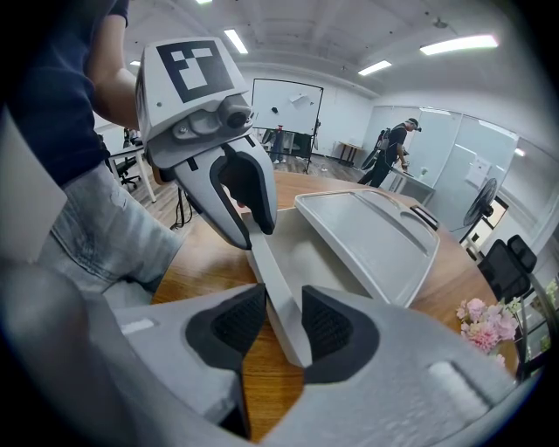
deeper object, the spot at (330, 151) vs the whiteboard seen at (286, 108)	The spot at (330, 151).
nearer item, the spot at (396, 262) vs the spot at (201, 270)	The spot at (396, 262).
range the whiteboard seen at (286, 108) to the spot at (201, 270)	278 cm.
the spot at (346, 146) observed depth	419 cm.
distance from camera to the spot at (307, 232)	24 cm.
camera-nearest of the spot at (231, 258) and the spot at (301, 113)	The spot at (231, 258).
